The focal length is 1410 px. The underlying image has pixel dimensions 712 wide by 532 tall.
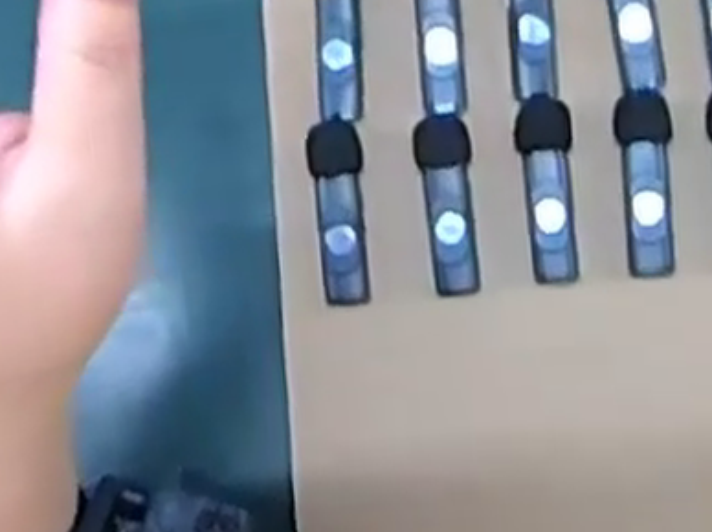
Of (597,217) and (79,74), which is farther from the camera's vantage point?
(597,217)

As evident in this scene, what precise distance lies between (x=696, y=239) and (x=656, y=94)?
0.052 meters

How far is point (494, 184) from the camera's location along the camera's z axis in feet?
1.618

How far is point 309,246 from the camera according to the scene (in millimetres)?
498

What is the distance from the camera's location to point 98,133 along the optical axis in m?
0.276

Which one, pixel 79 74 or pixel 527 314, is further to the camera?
pixel 527 314

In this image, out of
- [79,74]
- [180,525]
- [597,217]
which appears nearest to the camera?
[79,74]

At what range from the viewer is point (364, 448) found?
0.500 meters

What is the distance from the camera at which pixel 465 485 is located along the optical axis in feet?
1.638

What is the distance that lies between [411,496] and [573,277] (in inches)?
3.75

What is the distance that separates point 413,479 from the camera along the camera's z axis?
0.500m

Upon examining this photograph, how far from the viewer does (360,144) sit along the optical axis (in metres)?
0.500

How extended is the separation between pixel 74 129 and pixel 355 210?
230 millimetres

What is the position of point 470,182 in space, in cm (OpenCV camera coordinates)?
(4.0, -2.9, 49.5)

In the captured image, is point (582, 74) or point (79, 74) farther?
point (582, 74)

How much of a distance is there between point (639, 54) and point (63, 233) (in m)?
0.271

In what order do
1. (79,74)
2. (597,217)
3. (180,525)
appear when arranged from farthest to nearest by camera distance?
1. (597,217)
2. (180,525)
3. (79,74)

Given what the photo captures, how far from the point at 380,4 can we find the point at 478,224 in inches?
3.41

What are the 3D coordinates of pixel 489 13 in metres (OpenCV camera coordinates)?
(0.047, -0.089, 0.498)

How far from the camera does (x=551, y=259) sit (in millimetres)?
491

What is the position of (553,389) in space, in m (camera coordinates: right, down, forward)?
(0.069, 0.043, 0.498)

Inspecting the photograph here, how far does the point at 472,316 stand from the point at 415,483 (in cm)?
6.2

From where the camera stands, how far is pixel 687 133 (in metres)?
0.489
